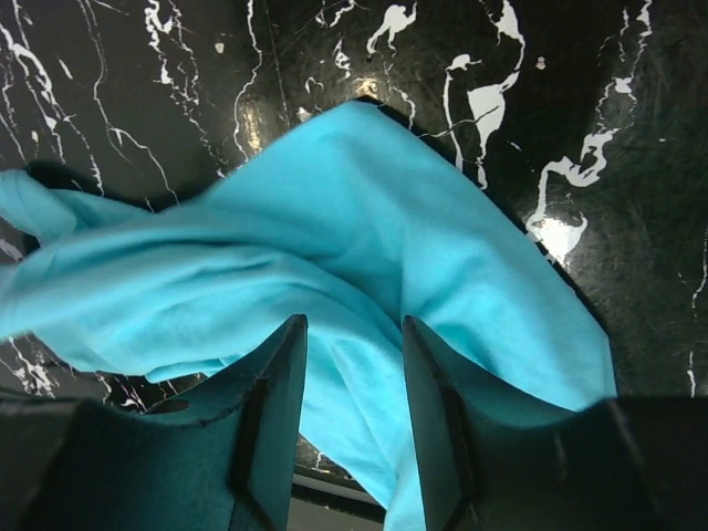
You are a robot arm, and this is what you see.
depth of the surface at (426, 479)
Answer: Roughly 10.7 cm
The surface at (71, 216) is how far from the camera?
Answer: Roughly 26.3 cm
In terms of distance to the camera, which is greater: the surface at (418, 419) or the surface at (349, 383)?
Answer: The surface at (349, 383)
